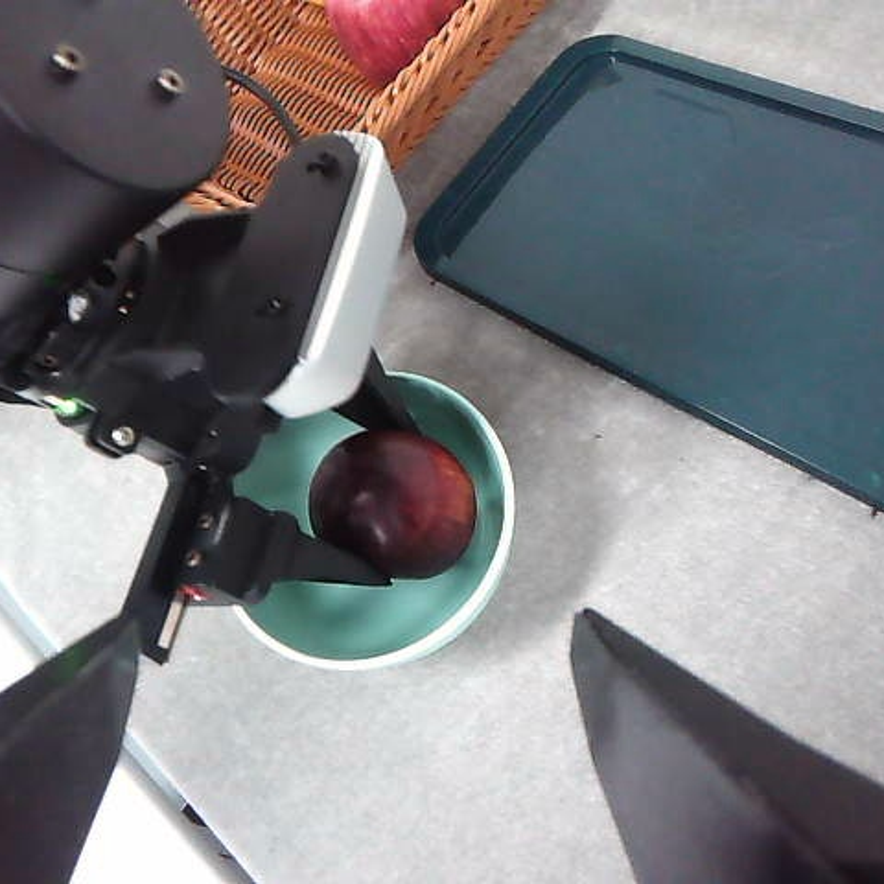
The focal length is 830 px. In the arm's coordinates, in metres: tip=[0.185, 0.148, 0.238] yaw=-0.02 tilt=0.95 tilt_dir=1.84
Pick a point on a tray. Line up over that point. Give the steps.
Tray: at (709, 238)
Going straight down, the gripper lands at: (571, 810)
Gap right in the picture ≈ 0.091 m
Gap up in the picture ≈ 0.231 m
Picture right, in the arm's axes = (cos(yaw), sin(yaw)) = (cos(-0.02), sin(-0.02)) = (1.000, -0.020)
Picture up, in the arm's axes = (-sin(yaw), cos(yaw)) = (0.020, 1.000)
Move = gap right × picture right + gap up × picture up = 0.091 × (1.000, -0.020) + 0.231 × (0.020, 1.000) = (0.096, 0.229) m
Goal = tip + move = (0.185, 0.148) + (0.096, 0.229) = (0.281, 0.377) m
Distance to move = √(0.096² + 0.229²) = 0.248 m
Lined up before moving (within 0.02 m)? 0.248 ≥ 0.02, so no
